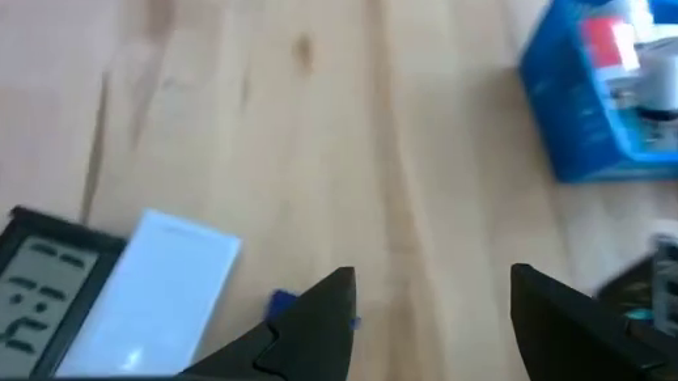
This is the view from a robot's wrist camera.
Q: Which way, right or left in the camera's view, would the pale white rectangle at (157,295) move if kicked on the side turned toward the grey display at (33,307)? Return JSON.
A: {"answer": "right"}
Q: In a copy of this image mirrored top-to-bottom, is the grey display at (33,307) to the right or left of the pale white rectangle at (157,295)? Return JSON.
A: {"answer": "left"}
